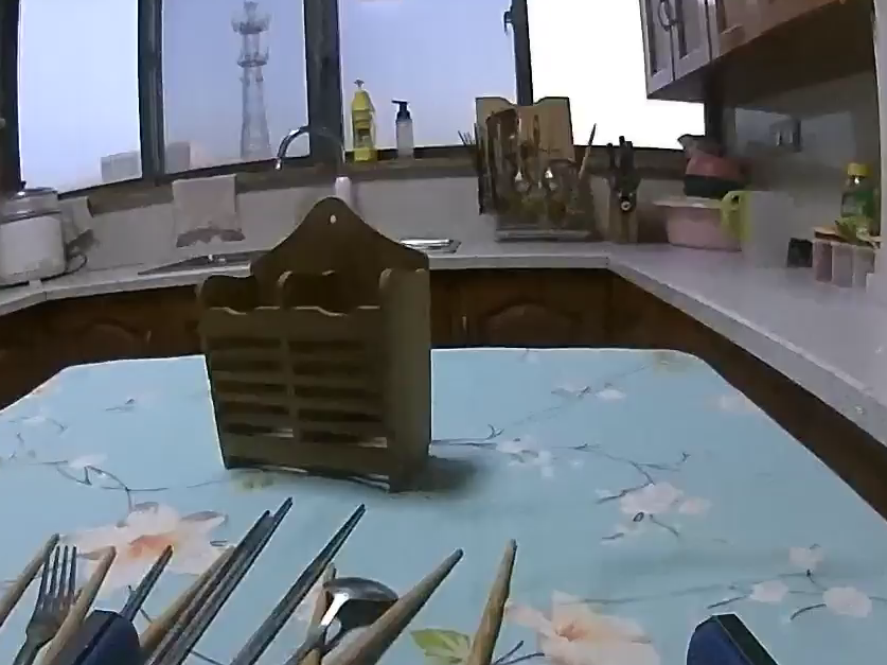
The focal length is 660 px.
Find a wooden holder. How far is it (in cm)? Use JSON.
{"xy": [317, 363], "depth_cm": 41.1}
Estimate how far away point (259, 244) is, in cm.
197.5
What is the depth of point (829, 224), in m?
1.246
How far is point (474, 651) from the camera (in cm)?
26.1
